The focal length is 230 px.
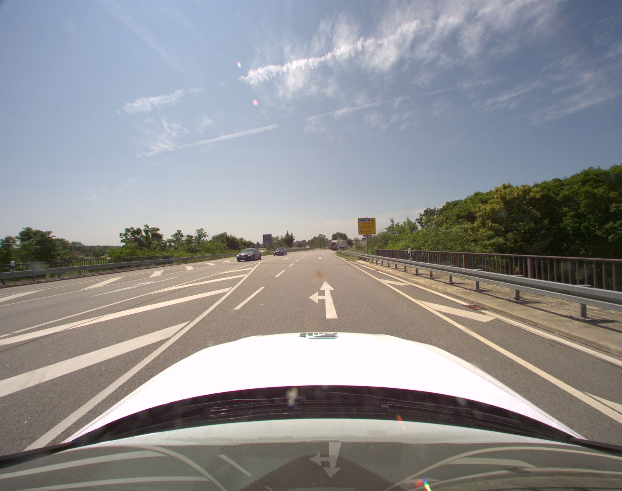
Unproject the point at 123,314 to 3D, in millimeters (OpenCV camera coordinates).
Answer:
(-4369, 1586, 5292)

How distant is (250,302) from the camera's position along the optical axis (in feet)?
20.5

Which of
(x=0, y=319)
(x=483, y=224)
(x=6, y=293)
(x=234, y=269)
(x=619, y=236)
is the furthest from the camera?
(x=483, y=224)

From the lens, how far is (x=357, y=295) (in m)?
7.04

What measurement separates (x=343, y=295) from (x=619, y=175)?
33.5 metres

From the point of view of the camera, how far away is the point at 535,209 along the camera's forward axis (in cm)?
2631

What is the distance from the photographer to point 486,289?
6.89 m

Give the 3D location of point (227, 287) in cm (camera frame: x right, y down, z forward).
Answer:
(-331, 159, 874)

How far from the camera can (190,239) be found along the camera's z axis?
41.5 metres

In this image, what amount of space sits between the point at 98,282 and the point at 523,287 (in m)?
17.5

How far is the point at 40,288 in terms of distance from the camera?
11121mm

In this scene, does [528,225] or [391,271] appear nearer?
[391,271]

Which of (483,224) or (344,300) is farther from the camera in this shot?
(483,224)

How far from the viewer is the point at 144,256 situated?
28193 millimetres

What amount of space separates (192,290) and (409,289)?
744cm

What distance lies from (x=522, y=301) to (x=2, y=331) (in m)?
10.9

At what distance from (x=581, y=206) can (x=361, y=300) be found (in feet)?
99.0

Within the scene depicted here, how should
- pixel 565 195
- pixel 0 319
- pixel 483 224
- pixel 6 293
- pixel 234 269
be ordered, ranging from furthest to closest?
pixel 483 224 > pixel 565 195 > pixel 234 269 > pixel 6 293 > pixel 0 319

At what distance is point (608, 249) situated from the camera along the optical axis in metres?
24.9

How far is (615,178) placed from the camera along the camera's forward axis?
2282 centimetres

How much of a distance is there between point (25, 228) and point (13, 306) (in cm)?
4433

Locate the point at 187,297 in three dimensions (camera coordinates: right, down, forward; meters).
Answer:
(-3.86, 1.59, 7.02)
